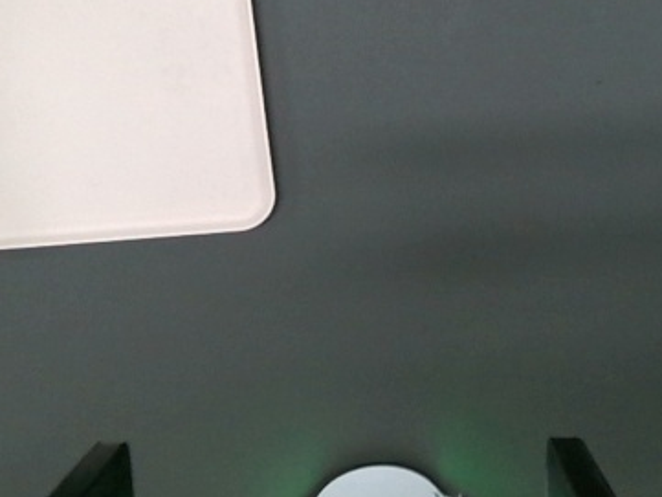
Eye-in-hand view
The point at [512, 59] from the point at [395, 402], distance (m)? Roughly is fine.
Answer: 0.34m
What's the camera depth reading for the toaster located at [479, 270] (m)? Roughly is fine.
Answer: I'd need a view that shows the toaster, and this one doesn't.
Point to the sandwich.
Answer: I can't answer that: there isn't a sandwich in the photo.
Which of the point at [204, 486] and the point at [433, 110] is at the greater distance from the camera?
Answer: the point at [204, 486]
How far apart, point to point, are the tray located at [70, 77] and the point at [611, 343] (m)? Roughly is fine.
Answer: 0.53m
